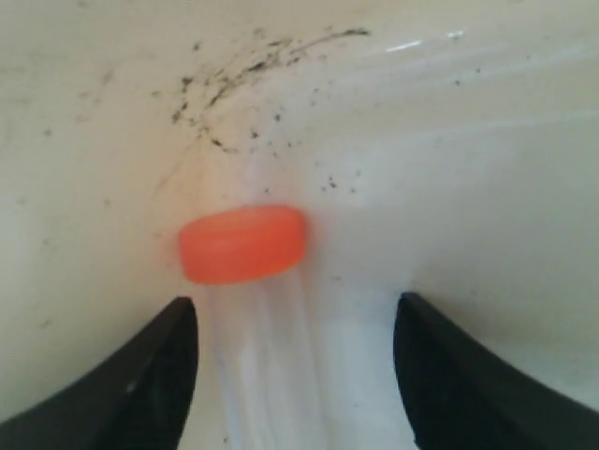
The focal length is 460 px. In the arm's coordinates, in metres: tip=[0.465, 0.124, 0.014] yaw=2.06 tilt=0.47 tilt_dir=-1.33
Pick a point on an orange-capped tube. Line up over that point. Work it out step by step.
Orange-capped tube: pixel (241, 244)
Going straight down, the gripper lands at: (306, 316)
Gap right in the image ≈ -0.008 m
Gap up in the image ≈ 0.026 m
Image right, in the arm's axes = (cos(yaw), sin(yaw)) = (cos(2.06), sin(2.06)) = (-0.470, 0.883)
Image up, in the arm's axes = (-sin(yaw), cos(yaw)) = (-0.883, -0.470)
Move = gap right × image right + gap up × image up = -0.008 × (-0.470, 0.883) + 0.026 × (-0.883, -0.470) = (-0.019, -0.019) m
Target = tip + move = (0.465, 0.124) + (-0.019, -0.019) = (0.446, 0.105) m
Distance to move = √((-0.019)² + (-0.019)²) = 0.027 m
Lined up already (within 0.02 m)? 0.027 ≥ 0.02, so no
